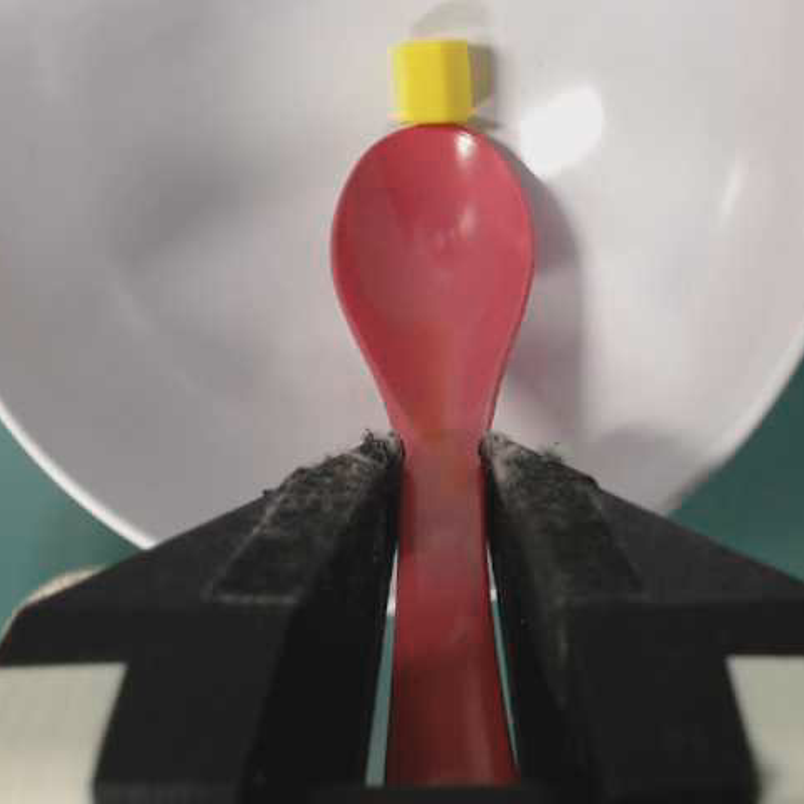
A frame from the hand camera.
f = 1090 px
Depth-wise, of the block @ 431,81 and the handle @ 438,555, the nearer is the handle.
The handle @ 438,555 and the block @ 431,81 are 10 cm apart.
